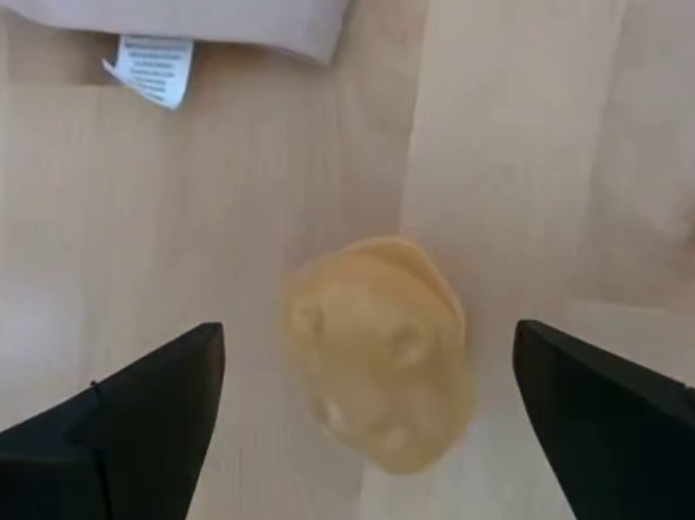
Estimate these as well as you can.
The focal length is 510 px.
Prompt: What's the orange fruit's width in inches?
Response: The estimated width of the orange fruit is 1.7 in.

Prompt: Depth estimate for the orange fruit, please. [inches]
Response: Measured from the camera, the orange fruit is 4.8 in away.

